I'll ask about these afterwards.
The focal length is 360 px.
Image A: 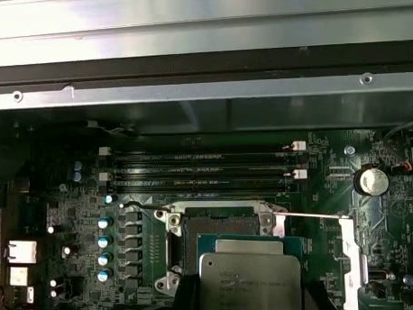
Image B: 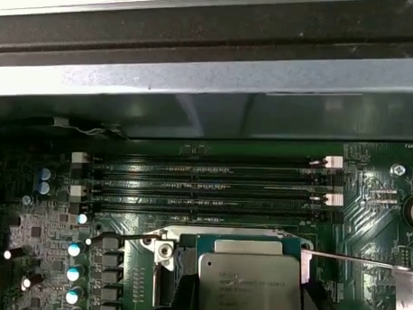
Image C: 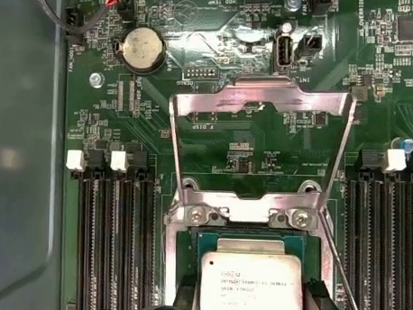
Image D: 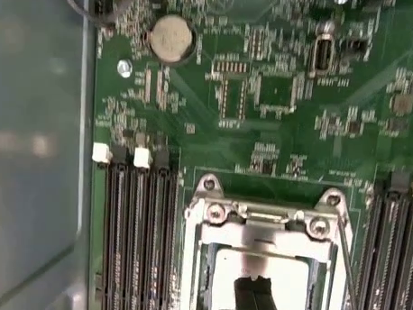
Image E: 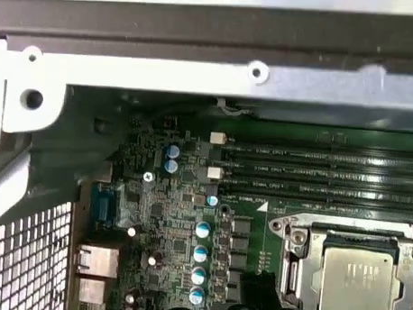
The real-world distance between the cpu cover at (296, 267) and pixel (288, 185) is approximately 48 mm.
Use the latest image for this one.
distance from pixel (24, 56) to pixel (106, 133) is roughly 77 mm
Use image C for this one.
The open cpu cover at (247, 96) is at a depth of 117 mm.
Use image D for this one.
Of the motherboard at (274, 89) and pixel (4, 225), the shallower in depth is pixel (4, 225).
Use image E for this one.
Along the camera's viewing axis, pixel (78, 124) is 122 mm out.
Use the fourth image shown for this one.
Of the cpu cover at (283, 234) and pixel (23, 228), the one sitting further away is the cpu cover at (283, 234).
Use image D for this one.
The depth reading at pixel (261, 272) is 167 mm.
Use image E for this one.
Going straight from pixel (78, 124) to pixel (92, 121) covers 12 mm.
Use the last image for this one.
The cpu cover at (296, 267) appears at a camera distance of 219 mm.
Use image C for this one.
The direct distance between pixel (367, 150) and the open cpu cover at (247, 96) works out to 62 mm.
